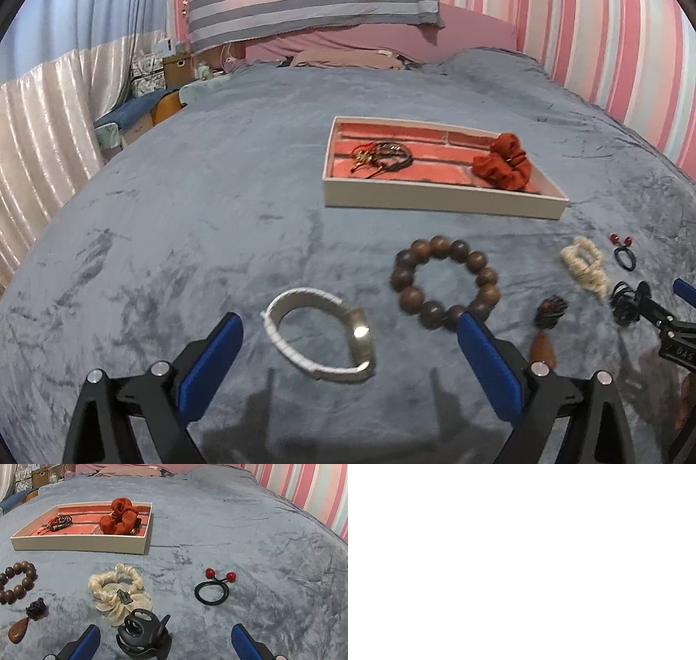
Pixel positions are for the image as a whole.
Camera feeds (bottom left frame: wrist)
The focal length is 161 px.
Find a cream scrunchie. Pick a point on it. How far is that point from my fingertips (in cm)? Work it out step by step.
Where the fingertips would meet: pixel (165, 625), depth: about 12.9 cm
Cream scrunchie: pixel (119, 592), depth: about 19.4 cm
Forward = object depth - fingertip depth = 19.4 - 12.9 = 6.5 cm
Right of the fingertips: about -5.7 cm
Down from the fingertips: about -2.2 cm
Total distance = sqrt(forward^2 + right^2 + down^2) = sqrt(6.5^2 + (-5.7)^2 + (-2.2)^2) = 8.9 cm
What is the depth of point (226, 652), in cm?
16.0
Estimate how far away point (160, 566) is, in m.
0.264
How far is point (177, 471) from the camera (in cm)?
149.4
